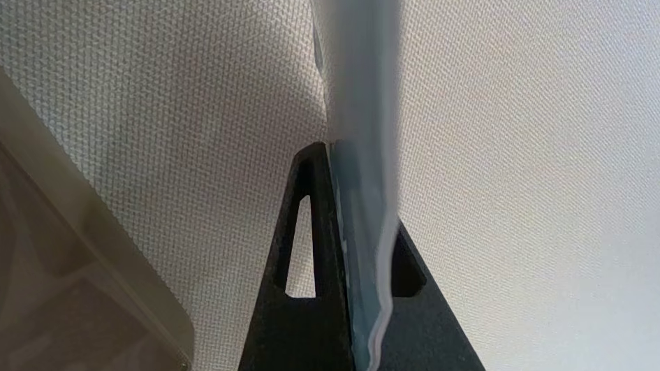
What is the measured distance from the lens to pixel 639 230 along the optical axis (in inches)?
12.32

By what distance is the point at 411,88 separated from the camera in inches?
7.11

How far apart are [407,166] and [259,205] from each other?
0.07m

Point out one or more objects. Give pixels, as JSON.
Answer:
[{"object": "sign", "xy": [358, 61]}]

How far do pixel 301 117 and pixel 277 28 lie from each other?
0.03 m

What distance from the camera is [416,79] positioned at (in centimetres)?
18.2

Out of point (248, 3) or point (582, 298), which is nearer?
point (248, 3)

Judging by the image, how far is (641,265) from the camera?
33.6 cm

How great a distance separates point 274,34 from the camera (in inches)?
5.79

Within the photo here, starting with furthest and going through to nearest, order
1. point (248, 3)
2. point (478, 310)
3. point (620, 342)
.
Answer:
point (620, 342) → point (478, 310) → point (248, 3)

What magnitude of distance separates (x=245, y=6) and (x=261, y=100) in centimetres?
3.1

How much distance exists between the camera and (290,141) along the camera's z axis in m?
0.17

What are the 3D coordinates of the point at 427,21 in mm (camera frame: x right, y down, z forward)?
(36, -62, 174)

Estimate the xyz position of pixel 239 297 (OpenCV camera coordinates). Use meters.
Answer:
(-0.036, 0.044, 0.176)

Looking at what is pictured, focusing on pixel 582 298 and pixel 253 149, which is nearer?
pixel 253 149

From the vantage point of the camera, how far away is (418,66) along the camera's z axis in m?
0.18

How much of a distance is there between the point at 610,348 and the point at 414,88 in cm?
29.7

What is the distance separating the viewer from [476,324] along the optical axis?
0.27 metres
